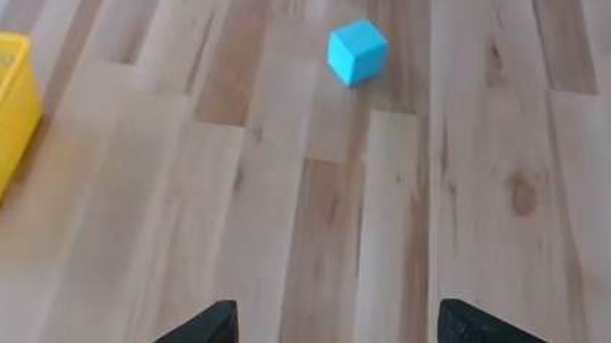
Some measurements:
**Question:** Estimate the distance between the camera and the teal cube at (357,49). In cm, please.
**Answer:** That's 34.1 centimetres.

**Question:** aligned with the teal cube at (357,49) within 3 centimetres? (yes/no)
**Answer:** No

